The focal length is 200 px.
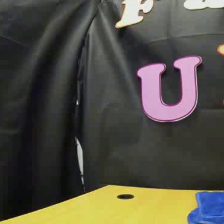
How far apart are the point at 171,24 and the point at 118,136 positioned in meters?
0.673

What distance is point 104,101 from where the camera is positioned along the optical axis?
89.3cm

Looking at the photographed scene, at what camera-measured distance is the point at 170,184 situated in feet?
2.297

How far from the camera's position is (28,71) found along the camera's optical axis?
802 mm

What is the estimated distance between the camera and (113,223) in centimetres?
33.0

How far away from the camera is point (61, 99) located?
2.809 feet

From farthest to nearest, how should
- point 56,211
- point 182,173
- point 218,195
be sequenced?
point 182,173 > point 56,211 > point 218,195

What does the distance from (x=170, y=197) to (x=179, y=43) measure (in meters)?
0.733

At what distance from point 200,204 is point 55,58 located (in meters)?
0.901

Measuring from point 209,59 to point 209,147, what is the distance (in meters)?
0.417

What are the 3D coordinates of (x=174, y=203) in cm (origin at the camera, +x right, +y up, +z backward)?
(14.8, -26.1, -41.9)

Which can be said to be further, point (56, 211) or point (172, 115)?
point (172, 115)

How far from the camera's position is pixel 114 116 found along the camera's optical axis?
2.831 feet

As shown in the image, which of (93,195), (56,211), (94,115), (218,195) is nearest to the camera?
(218,195)

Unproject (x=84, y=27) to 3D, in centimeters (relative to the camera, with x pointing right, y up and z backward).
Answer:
(-20.2, 56.8, -106.3)

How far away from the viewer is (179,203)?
0.414 metres

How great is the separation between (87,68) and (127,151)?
49.4 centimetres

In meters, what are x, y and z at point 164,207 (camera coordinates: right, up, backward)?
(0.113, -0.257, -0.396)

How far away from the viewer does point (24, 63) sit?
0.797 meters

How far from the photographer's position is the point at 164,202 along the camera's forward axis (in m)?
0.436

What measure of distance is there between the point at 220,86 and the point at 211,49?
0.200 m

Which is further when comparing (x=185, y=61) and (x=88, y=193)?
(x=185, y=61)

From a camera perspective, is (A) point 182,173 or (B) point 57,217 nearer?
(B) point 57,217
